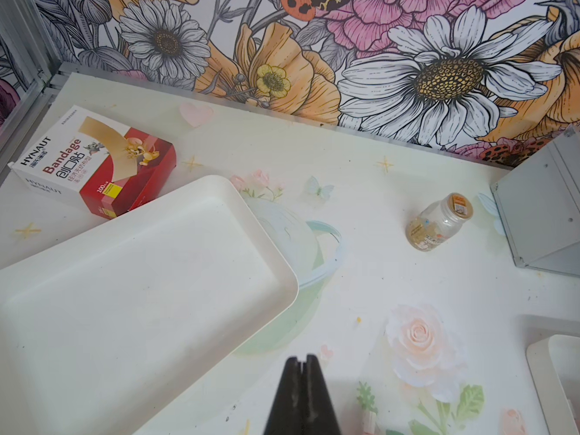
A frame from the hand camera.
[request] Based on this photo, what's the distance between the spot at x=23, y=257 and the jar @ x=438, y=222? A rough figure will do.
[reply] 50 cm or so.
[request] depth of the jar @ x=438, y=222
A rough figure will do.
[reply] Estimated at 40 cm.
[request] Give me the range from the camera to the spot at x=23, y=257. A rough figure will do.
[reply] The depth is 34 cm.
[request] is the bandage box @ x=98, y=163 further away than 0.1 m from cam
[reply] Yes.
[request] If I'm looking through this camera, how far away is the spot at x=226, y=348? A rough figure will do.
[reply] Close to 33 cm.
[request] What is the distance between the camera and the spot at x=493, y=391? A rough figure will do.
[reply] Close to 38 cm.
